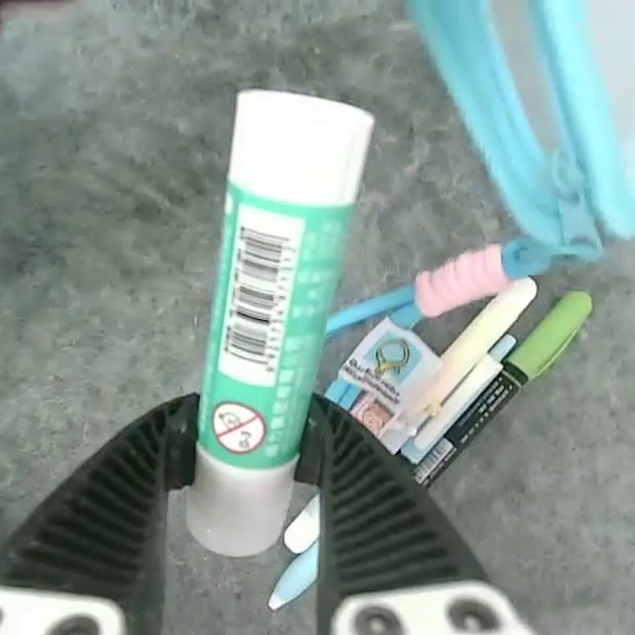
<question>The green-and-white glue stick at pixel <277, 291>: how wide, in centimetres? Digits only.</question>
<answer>2</answer>
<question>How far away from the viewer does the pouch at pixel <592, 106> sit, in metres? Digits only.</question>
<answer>0.13</answer>
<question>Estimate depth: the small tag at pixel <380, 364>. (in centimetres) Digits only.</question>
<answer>23</answer>
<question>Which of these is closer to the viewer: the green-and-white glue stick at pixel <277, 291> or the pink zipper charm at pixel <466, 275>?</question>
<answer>green-and-white glue stick</answer>
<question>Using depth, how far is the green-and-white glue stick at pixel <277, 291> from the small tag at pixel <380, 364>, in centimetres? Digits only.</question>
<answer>14</answer>
